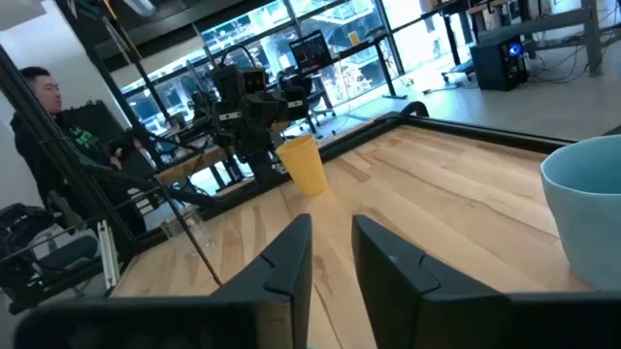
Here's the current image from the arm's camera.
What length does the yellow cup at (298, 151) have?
12.5 cm
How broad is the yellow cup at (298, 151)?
6.5 cm
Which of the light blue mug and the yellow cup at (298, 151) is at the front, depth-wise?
the light blue mug
